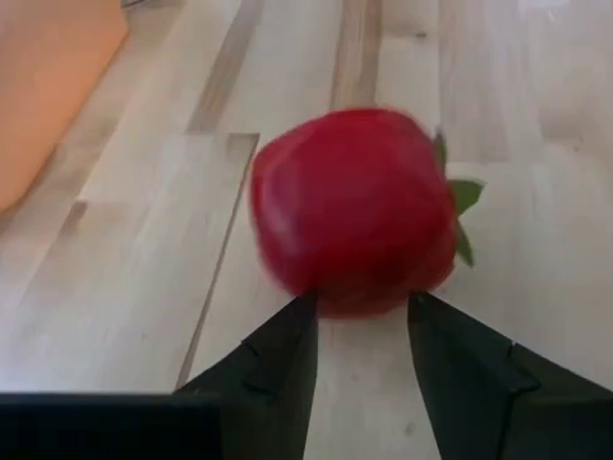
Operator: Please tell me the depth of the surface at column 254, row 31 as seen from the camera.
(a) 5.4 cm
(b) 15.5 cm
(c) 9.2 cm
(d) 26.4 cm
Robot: d
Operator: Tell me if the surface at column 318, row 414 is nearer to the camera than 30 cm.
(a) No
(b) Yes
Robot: b
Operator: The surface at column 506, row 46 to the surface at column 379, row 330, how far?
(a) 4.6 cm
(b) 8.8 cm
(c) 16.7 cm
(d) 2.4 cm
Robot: c
